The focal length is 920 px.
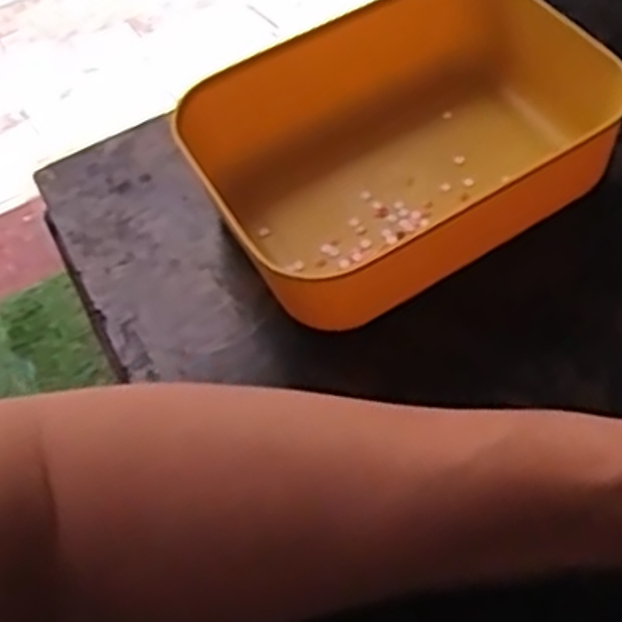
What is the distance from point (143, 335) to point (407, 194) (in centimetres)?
14.0

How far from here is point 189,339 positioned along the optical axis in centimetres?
42.5

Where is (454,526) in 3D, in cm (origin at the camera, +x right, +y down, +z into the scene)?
(4.5, 6.5, 29.8)

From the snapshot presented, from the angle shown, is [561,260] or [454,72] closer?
[561,260]

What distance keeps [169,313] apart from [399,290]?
0.352 feet

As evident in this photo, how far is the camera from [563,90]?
1.384ft

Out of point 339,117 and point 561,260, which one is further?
point 339,117

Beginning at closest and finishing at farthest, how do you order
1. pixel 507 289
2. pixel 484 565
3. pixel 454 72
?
pixel 484 565 < pixel 507 289 < pixel 454 72

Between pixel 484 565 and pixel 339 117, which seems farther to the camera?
pixel 339 117

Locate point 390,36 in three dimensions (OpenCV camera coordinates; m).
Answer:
(0.041, -0.143, 0.461)

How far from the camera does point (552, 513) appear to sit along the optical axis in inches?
11.22

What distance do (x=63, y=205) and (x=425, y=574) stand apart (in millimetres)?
272

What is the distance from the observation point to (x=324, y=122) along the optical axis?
47.1 centimetres

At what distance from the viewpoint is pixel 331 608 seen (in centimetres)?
33.0

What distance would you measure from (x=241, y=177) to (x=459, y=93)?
4.79 inches

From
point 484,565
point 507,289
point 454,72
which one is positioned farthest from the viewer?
point 454,72

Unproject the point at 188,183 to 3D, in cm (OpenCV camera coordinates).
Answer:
(-6.2, -6.6, 47.2)

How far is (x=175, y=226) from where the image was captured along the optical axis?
0.461 meters

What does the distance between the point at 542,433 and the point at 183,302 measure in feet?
0.648

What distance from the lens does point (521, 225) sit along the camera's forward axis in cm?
41.4

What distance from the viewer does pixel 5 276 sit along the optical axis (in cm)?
161.8

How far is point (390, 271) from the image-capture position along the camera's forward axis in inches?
14.78

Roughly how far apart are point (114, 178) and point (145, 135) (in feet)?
0.097
